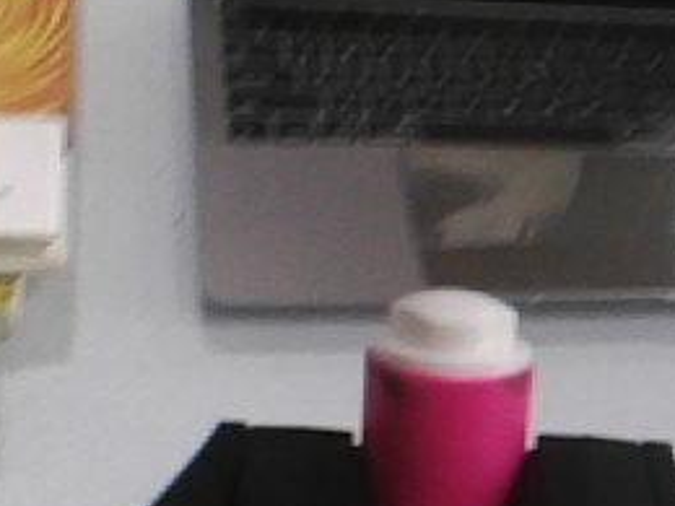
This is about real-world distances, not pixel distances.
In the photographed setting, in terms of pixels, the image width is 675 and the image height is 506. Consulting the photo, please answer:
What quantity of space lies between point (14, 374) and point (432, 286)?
0.498 ft

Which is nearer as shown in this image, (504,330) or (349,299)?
(504,330)

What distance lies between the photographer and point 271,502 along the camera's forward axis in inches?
4.14

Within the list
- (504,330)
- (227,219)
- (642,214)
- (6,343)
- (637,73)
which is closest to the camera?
(504,330)

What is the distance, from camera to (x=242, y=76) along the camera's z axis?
56.2 centimetres

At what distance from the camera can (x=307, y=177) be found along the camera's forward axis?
0.518 m

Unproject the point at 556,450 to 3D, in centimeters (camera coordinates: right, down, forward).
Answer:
(2.0, 1.8, 11.2)

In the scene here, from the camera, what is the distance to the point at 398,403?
0.108 m

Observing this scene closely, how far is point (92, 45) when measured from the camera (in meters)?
0.583

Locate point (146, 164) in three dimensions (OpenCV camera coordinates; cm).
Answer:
(-7.7, -3.6, 52.7)

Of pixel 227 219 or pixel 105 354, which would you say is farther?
pixel 227 219

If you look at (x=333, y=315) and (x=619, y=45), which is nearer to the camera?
(x=333, y=315)

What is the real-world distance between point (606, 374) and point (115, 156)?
0.217 m

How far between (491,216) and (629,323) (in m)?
0.071

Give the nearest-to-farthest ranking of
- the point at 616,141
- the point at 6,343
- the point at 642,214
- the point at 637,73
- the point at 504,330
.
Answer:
the point at 504,330 < the point at 6,343 < the point at 642,214 < the point at 616,141 < the point at 637,73

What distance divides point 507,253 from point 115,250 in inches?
5.93

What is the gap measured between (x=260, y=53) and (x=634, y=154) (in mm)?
173

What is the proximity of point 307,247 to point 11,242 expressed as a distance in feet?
0.359

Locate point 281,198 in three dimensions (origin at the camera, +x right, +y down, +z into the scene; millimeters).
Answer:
(-22, -22, 507)

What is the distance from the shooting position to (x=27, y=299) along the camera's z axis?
1.533 ft

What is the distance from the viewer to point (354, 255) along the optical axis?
0.488m

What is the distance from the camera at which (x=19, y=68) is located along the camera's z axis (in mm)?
501

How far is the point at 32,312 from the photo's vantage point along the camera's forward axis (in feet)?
1.516
